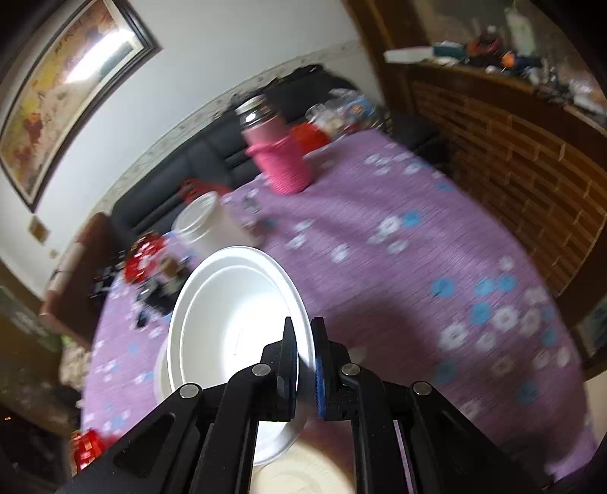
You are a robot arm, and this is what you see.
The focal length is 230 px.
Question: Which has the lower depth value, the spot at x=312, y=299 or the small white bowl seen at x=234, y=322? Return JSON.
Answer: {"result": "small white bowl seen at x=234, y=322"}

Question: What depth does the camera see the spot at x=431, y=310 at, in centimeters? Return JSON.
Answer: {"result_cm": 19.8}

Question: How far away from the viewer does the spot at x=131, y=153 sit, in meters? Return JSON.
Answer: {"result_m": 1.200}

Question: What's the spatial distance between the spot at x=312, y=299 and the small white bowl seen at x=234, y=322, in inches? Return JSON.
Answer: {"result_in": 4.5}

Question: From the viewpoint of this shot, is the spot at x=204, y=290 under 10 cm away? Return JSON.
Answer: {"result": false}

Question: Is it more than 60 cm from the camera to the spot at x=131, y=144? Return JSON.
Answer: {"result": true}

